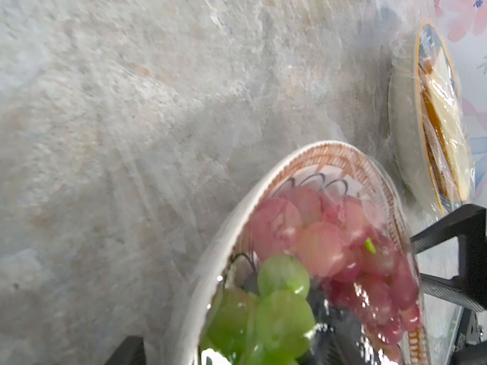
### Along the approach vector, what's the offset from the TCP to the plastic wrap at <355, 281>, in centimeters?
4.3

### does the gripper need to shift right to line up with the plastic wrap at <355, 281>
Yes

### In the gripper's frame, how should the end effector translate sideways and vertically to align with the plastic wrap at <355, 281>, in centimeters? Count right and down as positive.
5.0, 2.1

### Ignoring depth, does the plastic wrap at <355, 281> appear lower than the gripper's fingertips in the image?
No

